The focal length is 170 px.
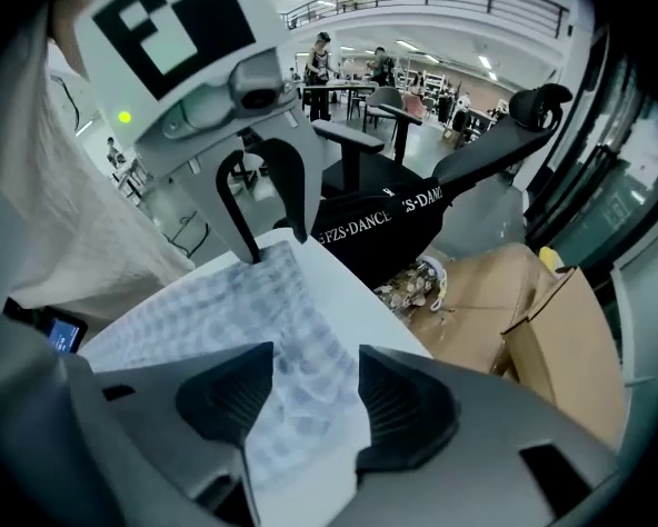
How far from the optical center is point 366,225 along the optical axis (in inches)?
13.46

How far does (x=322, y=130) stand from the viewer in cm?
42.9

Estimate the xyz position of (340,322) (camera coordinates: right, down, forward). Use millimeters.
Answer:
(11, 53, 146)

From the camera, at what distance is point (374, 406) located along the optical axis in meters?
0.073

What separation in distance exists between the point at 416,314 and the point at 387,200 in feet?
0.907

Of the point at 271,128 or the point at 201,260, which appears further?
the point at 201,260

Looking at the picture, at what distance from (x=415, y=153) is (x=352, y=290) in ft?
8.954

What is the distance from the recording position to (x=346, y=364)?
0.417ft

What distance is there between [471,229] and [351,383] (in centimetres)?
185.0

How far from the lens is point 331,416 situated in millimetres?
105

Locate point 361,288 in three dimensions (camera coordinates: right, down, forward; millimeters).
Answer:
(33, 25, 166)

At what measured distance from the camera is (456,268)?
410 millimetres

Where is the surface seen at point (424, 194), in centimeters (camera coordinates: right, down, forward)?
(19.2, -13.9, 30.2)

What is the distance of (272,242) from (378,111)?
2554 millimetres

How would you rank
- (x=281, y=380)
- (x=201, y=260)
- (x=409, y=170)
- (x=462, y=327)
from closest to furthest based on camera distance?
(x=281, y=380) → (x=462, y=327) → (x=409, y=170) → (x=201, y=260)

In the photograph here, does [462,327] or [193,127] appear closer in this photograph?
[193,127]

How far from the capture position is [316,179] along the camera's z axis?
13.3 centimetres

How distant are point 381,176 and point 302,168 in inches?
30.86

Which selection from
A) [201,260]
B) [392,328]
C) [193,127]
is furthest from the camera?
[201,260]

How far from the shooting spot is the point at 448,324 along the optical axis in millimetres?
287

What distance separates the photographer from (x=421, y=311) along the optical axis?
1.241 ft

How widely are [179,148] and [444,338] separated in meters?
0.416

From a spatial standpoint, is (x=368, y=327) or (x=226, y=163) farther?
(x=368, y=327)
